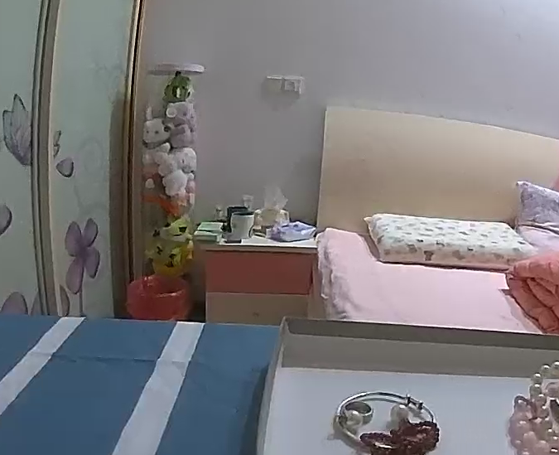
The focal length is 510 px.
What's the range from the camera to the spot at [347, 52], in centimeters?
The z-distance from the camera to the spot at [347, 52] is 222.8 cm.
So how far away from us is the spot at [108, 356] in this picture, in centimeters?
From the lens, the spot at [108, 356] is about 41.7 cm away.
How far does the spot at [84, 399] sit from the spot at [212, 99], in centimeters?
As the crow flies, the spot at [212, 99] to the spot at [84, 399] is 206.1 cm.
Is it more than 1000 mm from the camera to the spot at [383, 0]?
yes
